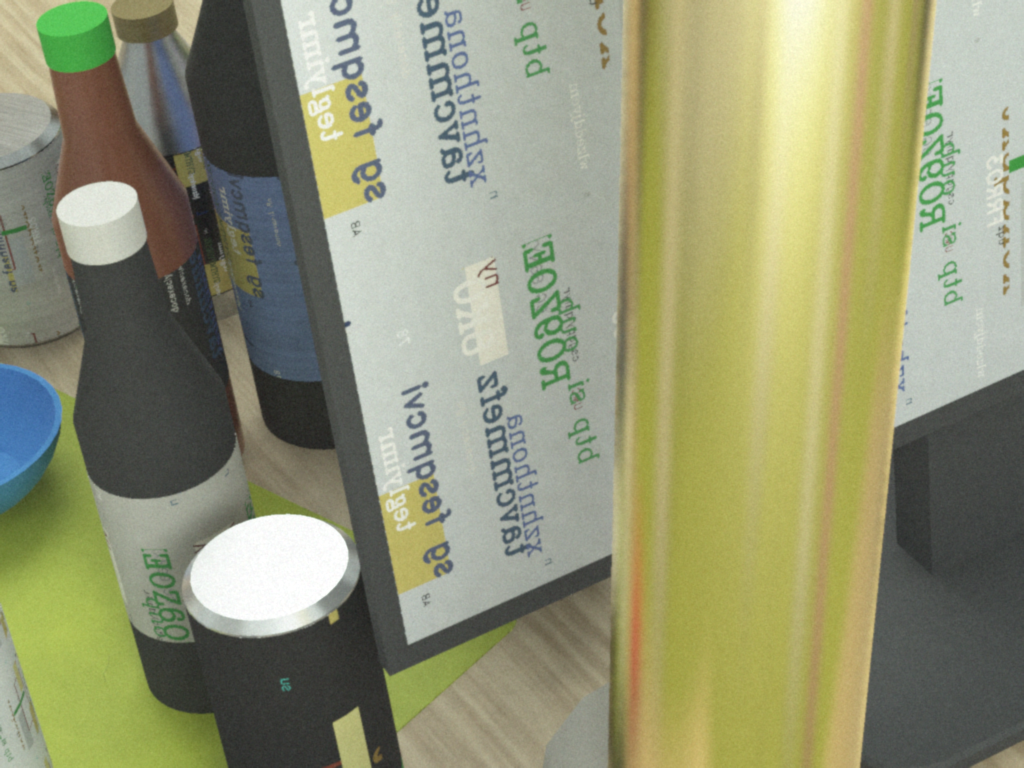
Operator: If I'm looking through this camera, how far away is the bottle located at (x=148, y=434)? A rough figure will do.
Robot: Measured from the camera, the bottle located at (x=148, y=434) is 95 cm away.
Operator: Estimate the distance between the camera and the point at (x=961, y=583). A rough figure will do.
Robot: From the lens, the point at (x=961, y=583) is about 103 cm away.
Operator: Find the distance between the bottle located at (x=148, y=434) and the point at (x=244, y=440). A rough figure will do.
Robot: The distance of the bottle located at (x=148, y=434) from the point at (x=244, y=440) is about 23 cm.
